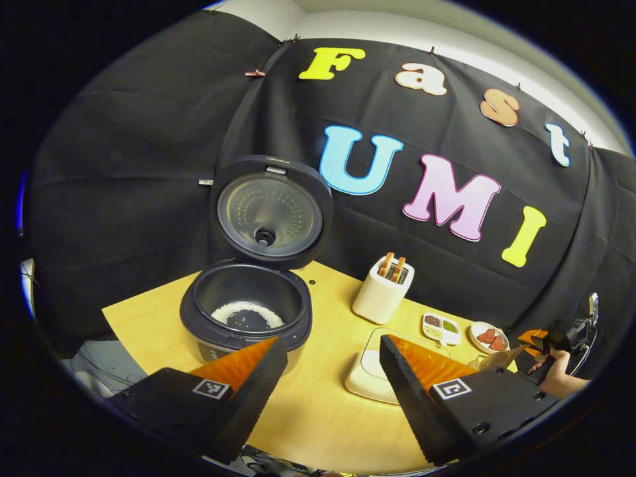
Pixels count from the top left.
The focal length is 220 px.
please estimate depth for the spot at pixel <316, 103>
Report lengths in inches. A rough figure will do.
31
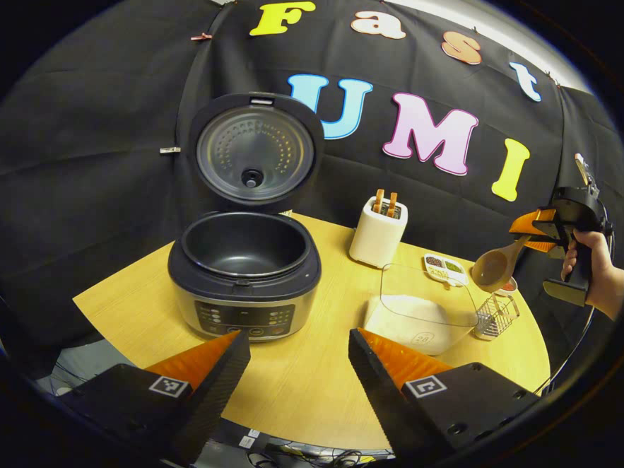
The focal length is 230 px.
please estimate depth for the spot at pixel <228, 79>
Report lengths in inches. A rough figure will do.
28
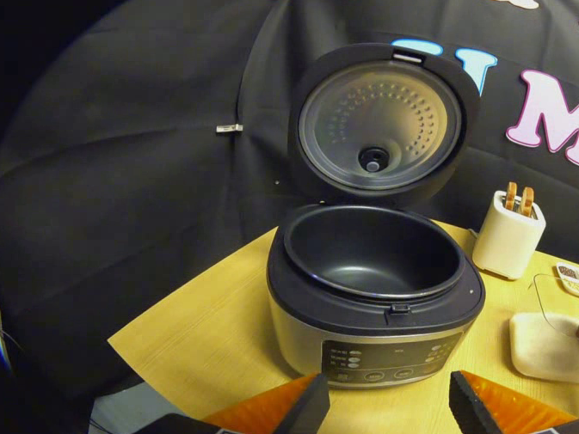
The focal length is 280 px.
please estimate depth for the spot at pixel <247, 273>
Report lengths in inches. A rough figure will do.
19
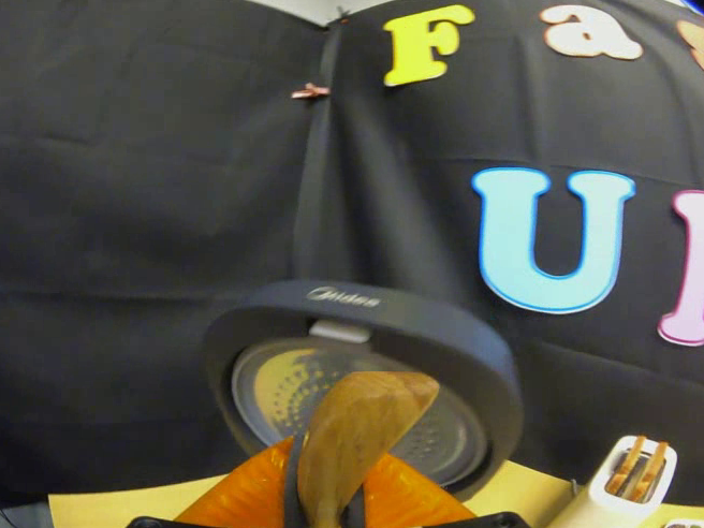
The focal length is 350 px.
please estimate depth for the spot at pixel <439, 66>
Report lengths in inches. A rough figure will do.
28
